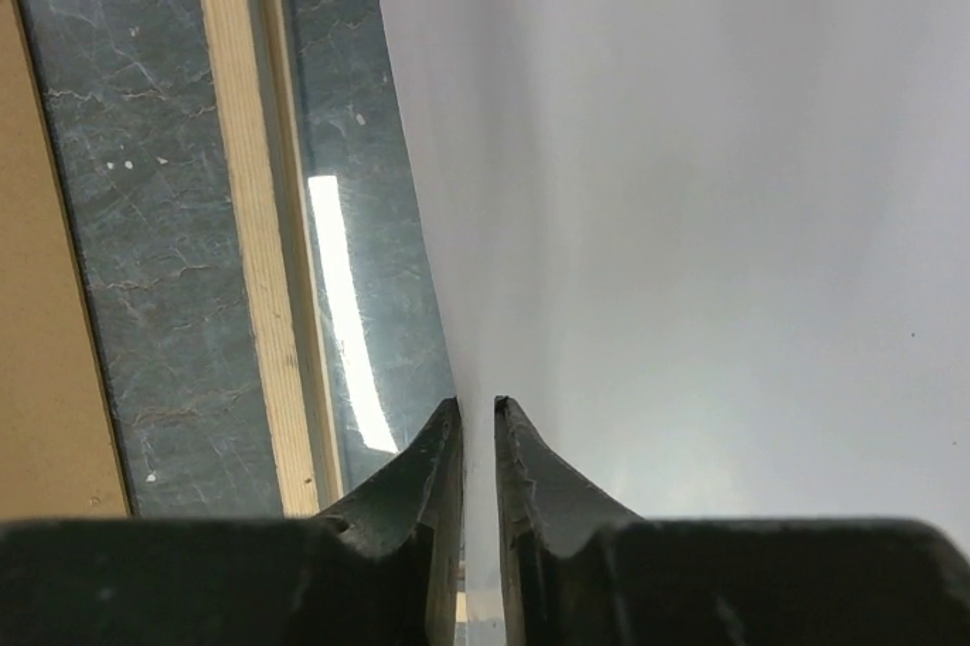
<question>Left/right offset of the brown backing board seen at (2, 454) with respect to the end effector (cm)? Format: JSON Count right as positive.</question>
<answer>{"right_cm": -21.3}</answer>
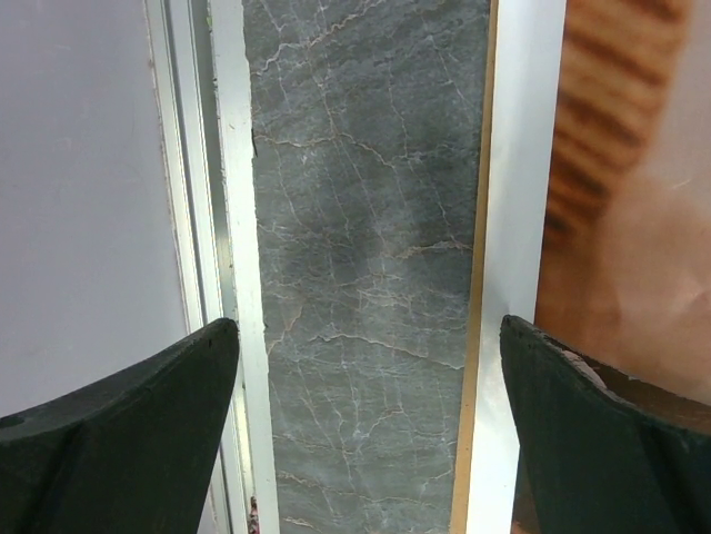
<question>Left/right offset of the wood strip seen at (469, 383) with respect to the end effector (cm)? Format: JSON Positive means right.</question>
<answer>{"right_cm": 3.4}</answer>
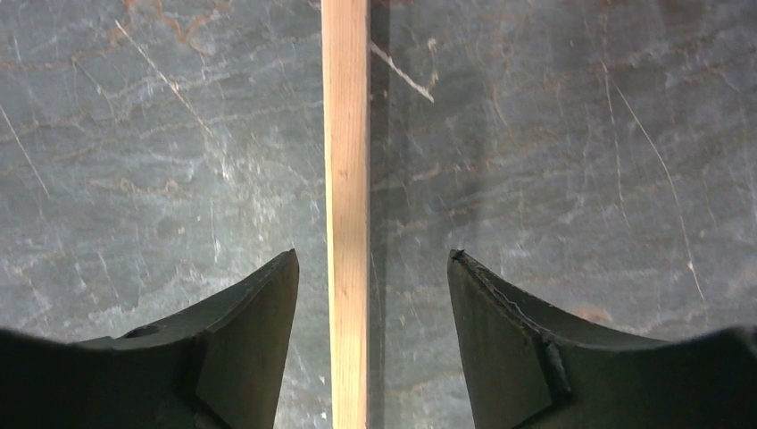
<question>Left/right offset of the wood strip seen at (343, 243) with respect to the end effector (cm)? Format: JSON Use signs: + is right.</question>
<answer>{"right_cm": -1.4}</answer>
